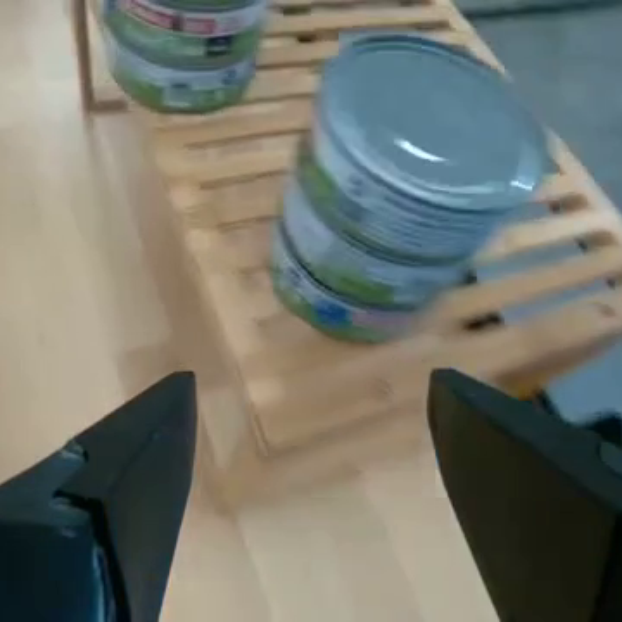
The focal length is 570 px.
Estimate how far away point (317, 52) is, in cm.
37.4
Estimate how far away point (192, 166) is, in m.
0.309
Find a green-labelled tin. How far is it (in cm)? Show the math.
Pixel: (170, 88)
Edge pixels: (111, 69), (242, 91)
Apparent size = sqrt((242 - 111)**2 + (91 - 69)**2) = 133 px
Real size ~ 7.4 cm
Distance = focal length * real size / apparent size = 570 * 7.4 / 133 = 31.7 cm
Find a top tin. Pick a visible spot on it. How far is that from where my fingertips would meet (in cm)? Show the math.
Where the fingertips would meet: at (303, 407), depth ~ 10.9 cm
Top tin: at (422, 114), depth ~ 20.2 cm
Ahead = object depth - fingertip depth = 20.2 - 10.9 = 9.3 cm
Right of the fingertips ~ 5.2 cm
Down from the fingertips ~ -8.9 cm
Distance = sqrt(ahead**2 + right**2 + down**2) = sqrt(9.3**2 + 5.2**2 + (-8.9)**2) = 13.9 cm
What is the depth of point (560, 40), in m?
2.334
